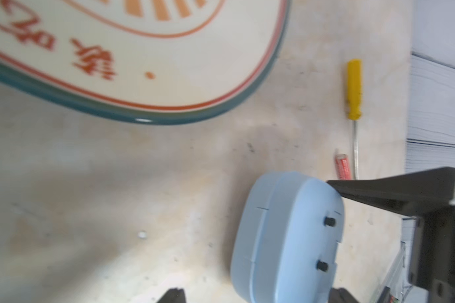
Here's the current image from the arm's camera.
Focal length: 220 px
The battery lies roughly 21.1cm from the fingertips.
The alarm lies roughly 3.9cm from the fingertips.
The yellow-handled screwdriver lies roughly 25.8cm from the fingertips.
